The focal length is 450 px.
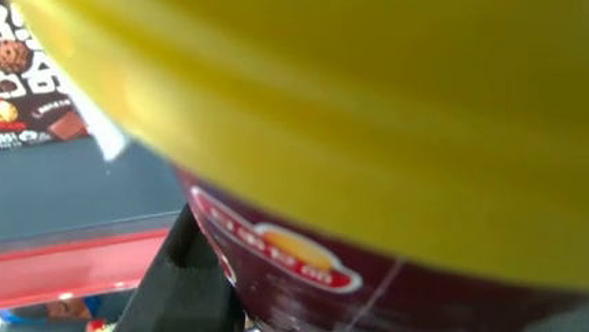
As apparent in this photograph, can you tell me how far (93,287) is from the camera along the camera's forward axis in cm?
30.6

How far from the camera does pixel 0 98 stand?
307mm

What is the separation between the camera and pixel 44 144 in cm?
34.3

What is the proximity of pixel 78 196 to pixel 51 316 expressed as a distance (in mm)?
419

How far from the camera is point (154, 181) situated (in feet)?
1.062

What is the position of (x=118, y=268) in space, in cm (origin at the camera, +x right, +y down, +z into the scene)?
(-11.6, 6.7, 30.4)

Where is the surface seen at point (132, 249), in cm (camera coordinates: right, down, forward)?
(-10.6, 5.4, 30.1)

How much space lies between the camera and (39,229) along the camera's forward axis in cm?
29.9

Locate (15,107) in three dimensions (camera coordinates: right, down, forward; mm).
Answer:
(-192, -40, 315)

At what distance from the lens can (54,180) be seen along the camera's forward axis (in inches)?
12.74

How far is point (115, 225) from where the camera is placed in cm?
30.0

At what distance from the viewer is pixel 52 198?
0.314 meters

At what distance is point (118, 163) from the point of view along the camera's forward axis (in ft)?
1.096
